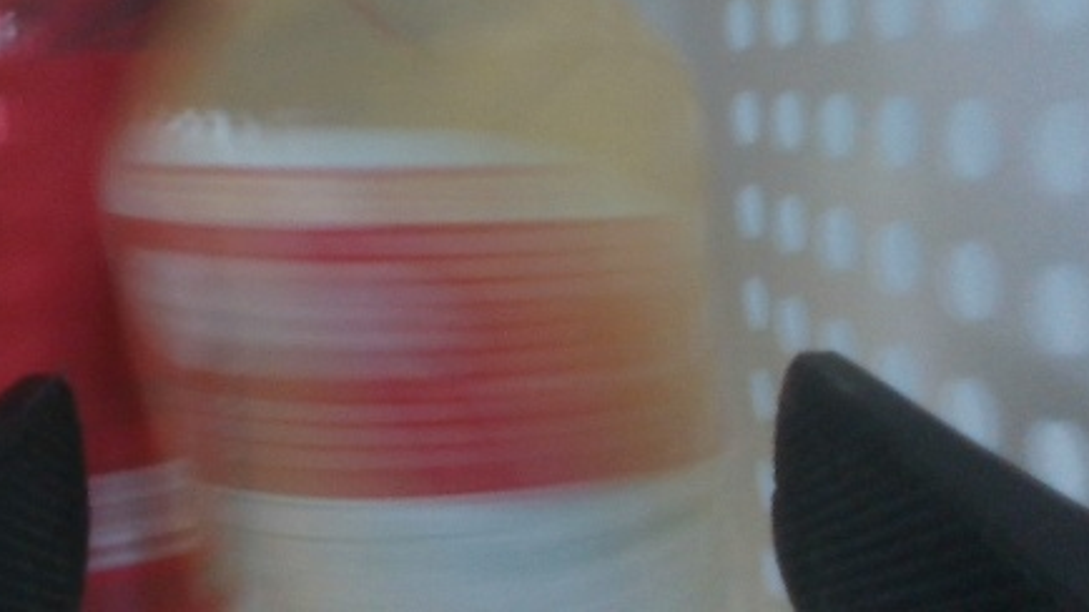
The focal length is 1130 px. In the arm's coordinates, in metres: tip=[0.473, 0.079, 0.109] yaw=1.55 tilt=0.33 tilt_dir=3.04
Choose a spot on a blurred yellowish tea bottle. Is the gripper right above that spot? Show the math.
Blurred yellowish tea bottle: at (415, 287)
Spot straight below the gripper: (416, 340)
Error right in the image ≈ 0.000 m
Error up in the image ≈ 0.008 m
Image right, in the arm's axes = (cos(yaw), sin(yaw)) = (cos(1.55), sin(1.55)) = (0.021, 1.000)
Image up, in the arm's axes = (-sin(yaw), cos(yaw)) = (-1.000, 0.021)
Move = error right * image right + error up * image up = 0.000 * (0.021, 1.000) + 0.008 * (-1.000, 0.021) = (-0.008, 0.000) m
New position = tip + move = (0.473, 0.079) + (-0.008, 0.000) = (0.465, 0.079) m
Distance to move = sqrt((-0.008)^2 + 0.000^2) = 0.008 m
Lined up (within 0.02 m)? 0.008 < 0.02, so yes
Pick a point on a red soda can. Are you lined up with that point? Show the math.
Red soda can: at (28, 61)
Spot straight below the gripper: (416, 340)
Error right in the image ≈ -0.053 m
Error up in the image ≈ 0.043 m
Image right, in the arm's axes = (cos(yaw), sin(yaw)) = (cos(1.55), sin(1.55)) = (0.021, 1.000)
Image up, in the arm's axes = (-sin(yaw), cos(yaw)) = (-1.000, 0.021)
Move = error right * image right + error up * image up = -0.053 * (0.021, 1.000) + 0.043 * (-1.000, 0.021) = (-0.044, -0.052) m
New position = tip + move = (0.473, 0.079) + (-0.044, -0.052) = (0.429, 0.027) m
Distance to move = sqrt((-0.044)^2 + (-0.052)^2) = 0.068 m
Lined up (within 0.02 m)? 0.068 >= 0.02, so no
